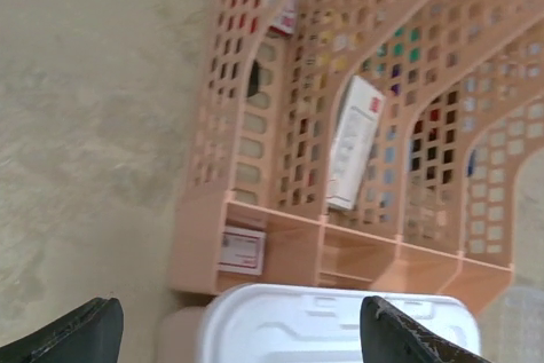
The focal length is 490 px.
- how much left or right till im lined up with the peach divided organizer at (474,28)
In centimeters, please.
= right by 17.3
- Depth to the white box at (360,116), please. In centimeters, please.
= 43.3
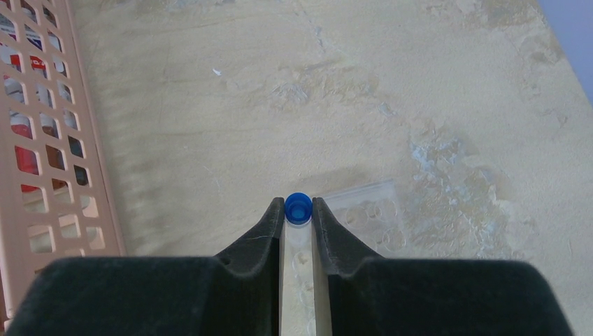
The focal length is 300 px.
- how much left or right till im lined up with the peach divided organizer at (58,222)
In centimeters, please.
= left by 12.6
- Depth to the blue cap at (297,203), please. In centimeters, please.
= 13.9
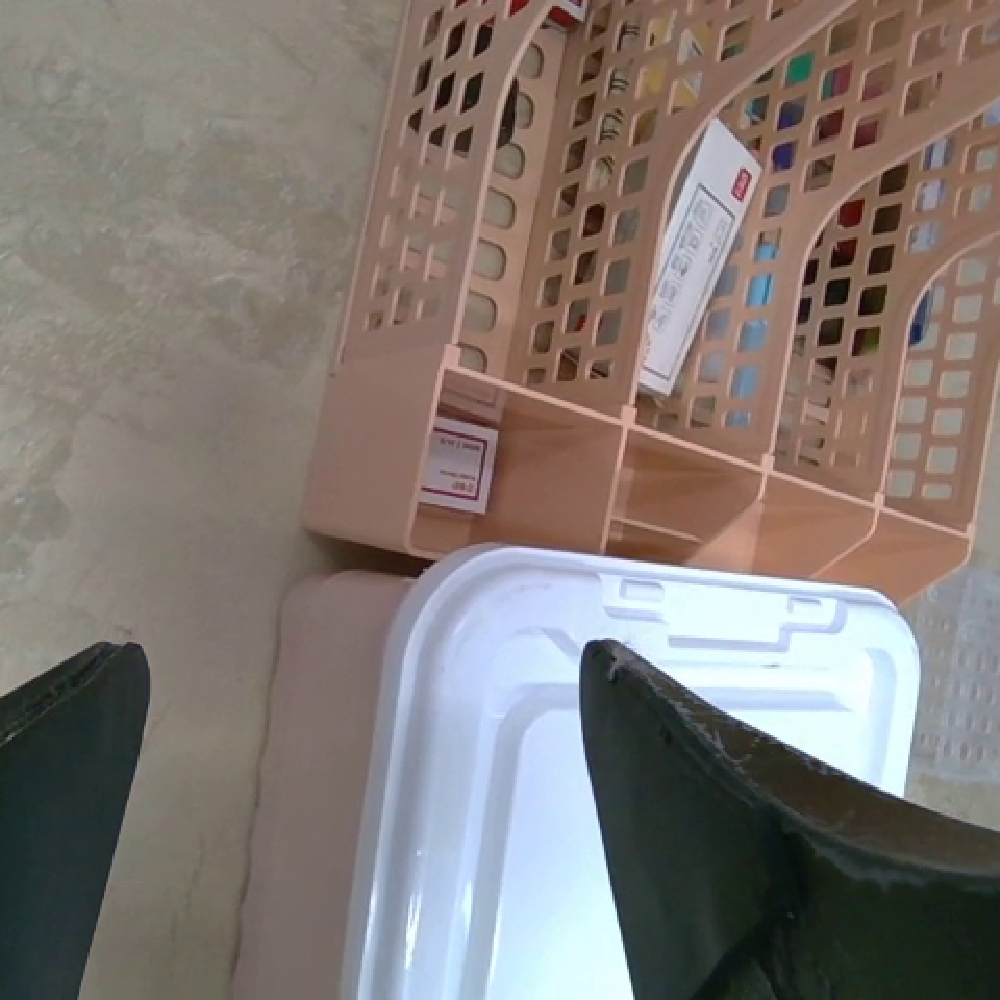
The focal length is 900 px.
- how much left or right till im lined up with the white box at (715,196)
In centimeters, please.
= right by 14.1
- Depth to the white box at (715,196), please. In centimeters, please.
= 38.4
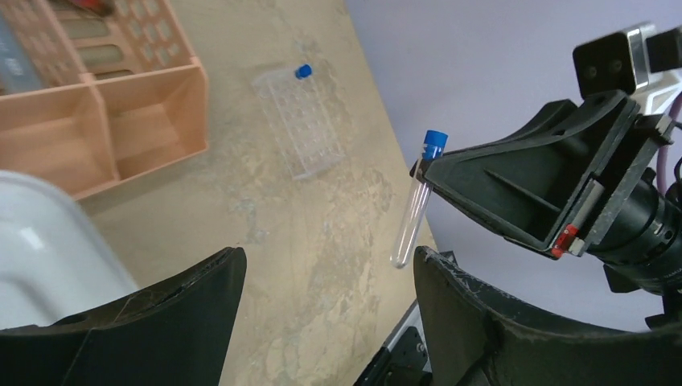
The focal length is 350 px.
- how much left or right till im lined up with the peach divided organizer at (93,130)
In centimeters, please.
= left by 17.4
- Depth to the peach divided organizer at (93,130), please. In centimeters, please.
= 24.6
